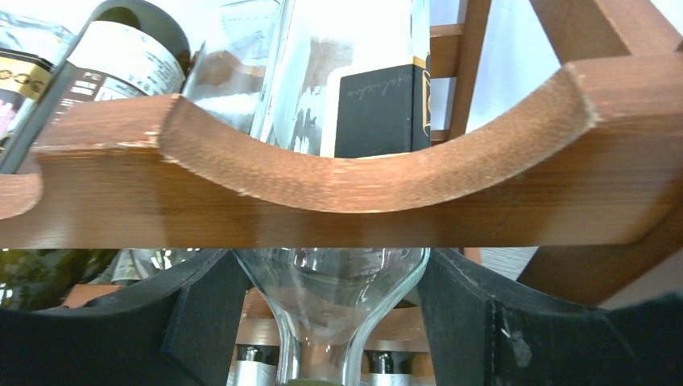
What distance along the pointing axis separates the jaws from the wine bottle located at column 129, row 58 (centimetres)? Approx. 13.4 centimetres
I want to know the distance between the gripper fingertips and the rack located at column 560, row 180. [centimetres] Approx. 10.2 centimetres
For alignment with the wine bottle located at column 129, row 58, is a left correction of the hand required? Yes
